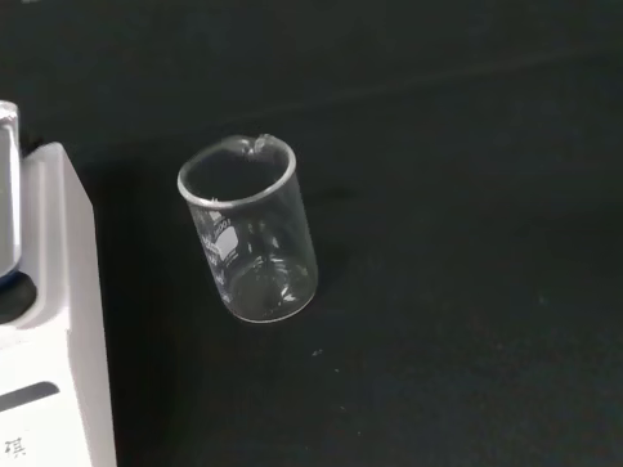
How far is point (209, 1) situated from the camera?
67.9 centimetres

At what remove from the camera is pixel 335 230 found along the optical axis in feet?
1.369

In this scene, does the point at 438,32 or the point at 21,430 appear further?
the point at 438,32

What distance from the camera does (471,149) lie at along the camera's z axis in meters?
0.453

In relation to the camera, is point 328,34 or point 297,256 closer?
point 297,256

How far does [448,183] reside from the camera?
43.2cm

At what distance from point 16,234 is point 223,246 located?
87 millimetres

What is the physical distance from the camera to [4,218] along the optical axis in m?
0.350

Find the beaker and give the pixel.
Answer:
(250, 233)

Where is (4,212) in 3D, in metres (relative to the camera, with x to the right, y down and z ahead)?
(-0.137, -0.009, 0.354)

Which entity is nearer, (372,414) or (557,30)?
(372,414)

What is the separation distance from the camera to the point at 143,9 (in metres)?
0.688

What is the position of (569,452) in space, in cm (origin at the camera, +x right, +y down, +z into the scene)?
(9.6, 8.2, 29.8)

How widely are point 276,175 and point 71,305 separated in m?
0.108

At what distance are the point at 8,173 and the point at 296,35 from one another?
289 millimetres

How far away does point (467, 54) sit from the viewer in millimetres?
537

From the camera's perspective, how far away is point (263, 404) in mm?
338

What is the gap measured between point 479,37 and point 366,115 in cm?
11.5
